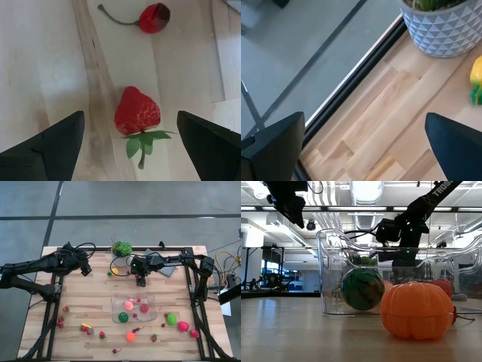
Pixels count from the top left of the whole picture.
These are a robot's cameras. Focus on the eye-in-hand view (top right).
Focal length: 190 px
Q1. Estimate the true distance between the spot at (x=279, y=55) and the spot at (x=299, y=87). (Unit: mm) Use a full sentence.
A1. The real-world distance between the spot at (x=279, y=55) and the spot at (x=299, y=87) is approximately 584 mm.

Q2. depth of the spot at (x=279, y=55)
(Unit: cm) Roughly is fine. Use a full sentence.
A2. The distance from the camera to the spot at (x=279, y=55) is 203 cm.

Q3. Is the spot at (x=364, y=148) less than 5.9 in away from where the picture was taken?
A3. No

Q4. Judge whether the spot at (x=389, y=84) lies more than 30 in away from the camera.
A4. No

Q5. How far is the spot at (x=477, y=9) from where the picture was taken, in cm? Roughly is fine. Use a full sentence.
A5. Relative to the camera, the spot at (x=477, y=9) sits at a depth of 26 cm.

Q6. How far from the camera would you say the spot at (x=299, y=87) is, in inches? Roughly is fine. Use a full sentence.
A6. The distance between the lens and the spot at (x=299, y=87) is 67 in.

